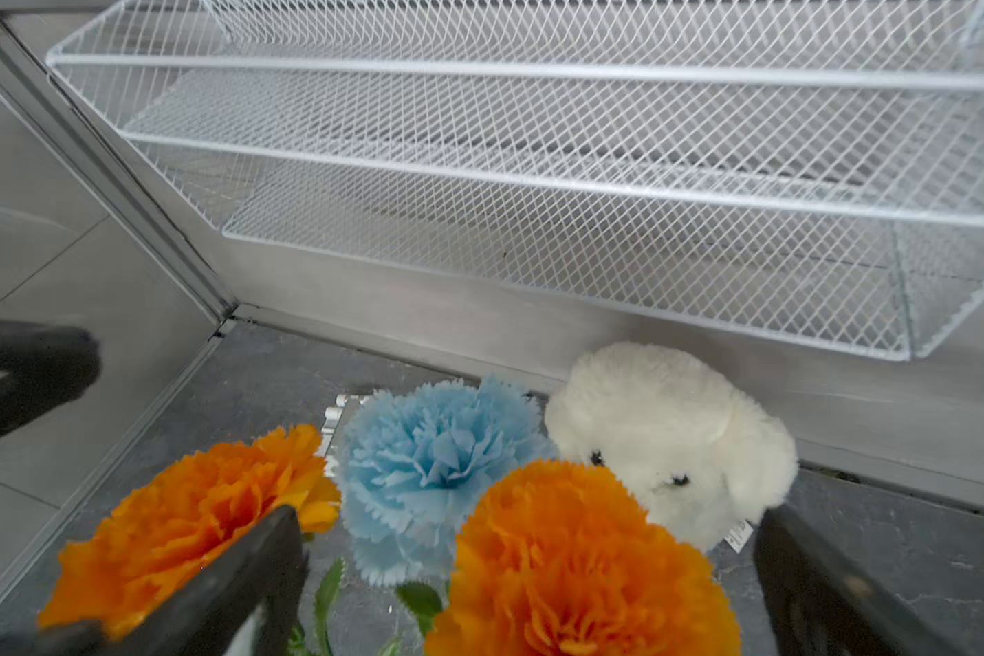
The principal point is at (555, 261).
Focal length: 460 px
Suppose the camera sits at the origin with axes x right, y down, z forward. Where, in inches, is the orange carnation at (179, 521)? (-3.9, 2.6, 5.0)
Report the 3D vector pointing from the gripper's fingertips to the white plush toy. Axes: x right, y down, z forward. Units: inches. (2.6, 1.4, 7.3)
